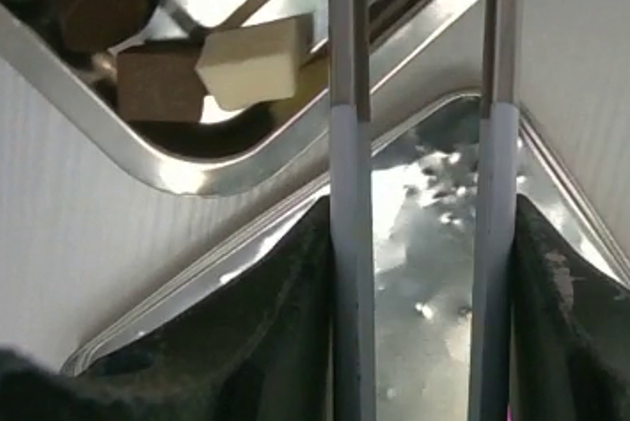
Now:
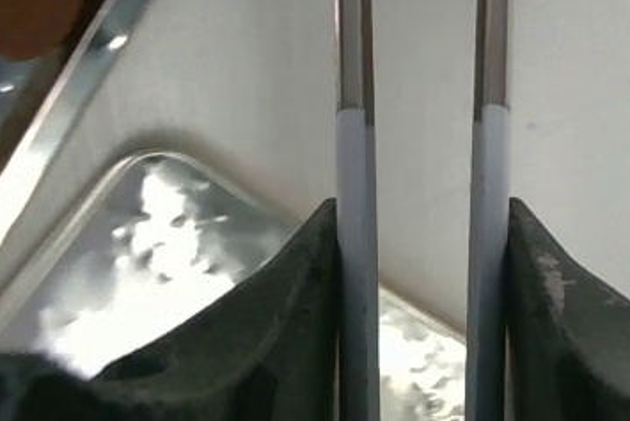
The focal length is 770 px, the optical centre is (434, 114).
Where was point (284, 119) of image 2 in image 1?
[615, 100]
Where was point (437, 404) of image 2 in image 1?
out of view
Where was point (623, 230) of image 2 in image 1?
out of view
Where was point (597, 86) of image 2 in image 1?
out of view
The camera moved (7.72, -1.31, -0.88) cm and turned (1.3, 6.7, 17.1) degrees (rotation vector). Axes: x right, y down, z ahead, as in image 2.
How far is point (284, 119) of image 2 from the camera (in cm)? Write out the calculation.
Same point in image 1: (615, 100)
Lens distortion: small
With the camera's turn undone = (615, 100) rotated by (-1.3, -6.7, -17.1) degrees = (514, 79)
Disparity in x = 514 − 284 = 230 px
Pixels from centre = 514 − 434 = 80 px
Depth = (focal length × move right − pixels from centre × move ahead) / disparity = (770 × 7.72 − 80 × (-0.88)) / 230 = (5944.4 − (-70.4)) / 230 = 6014.8 / 230 = 26.2 cm
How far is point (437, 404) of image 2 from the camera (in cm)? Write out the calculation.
Same point in image 1: out of view, so can't triangulate
Estimated depth ≈ 29.4 cm
